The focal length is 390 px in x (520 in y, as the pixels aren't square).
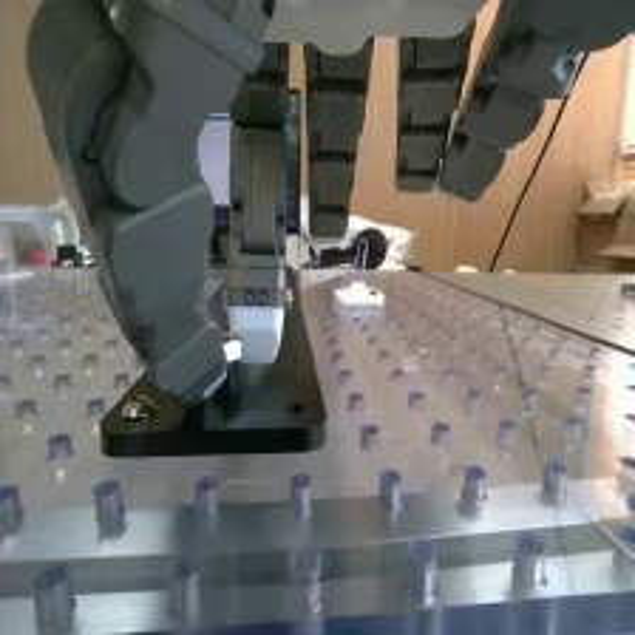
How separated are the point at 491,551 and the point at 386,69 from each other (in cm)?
291.5

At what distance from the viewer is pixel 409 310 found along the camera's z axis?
12.22 inches

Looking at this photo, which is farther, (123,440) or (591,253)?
(591,253)

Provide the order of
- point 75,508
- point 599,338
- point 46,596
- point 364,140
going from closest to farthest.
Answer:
point 46,596 → point 75,508 → point 599,338 → point 364,140

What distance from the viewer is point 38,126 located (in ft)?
8.419

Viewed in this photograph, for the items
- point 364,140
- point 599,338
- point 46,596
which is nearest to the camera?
point 46,596

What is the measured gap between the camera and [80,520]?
0.092 meters

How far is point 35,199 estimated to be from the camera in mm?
2598

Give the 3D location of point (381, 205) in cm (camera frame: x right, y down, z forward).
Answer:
(41.9, -58.6, 273.1)

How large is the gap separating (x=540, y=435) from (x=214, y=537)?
10.9cm

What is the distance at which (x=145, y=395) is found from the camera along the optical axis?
133mm

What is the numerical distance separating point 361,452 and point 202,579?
2.24 inches

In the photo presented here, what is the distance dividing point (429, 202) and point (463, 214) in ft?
0.935

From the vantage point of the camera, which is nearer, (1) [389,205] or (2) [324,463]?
(2) [324,463]

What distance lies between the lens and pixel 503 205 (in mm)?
2926

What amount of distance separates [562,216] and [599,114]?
0.627 meters

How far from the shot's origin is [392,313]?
0.299 metres

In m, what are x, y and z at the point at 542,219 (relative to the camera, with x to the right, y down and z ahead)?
(1.713, -0.563, 2.987)

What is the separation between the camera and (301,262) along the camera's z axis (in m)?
1.304

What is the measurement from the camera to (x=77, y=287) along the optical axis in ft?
1.243

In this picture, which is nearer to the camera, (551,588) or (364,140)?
(551,588)

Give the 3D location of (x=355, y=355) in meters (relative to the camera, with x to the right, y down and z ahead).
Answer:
(0.018, 0.016, 0.206)

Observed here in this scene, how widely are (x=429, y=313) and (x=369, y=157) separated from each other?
2.538 m
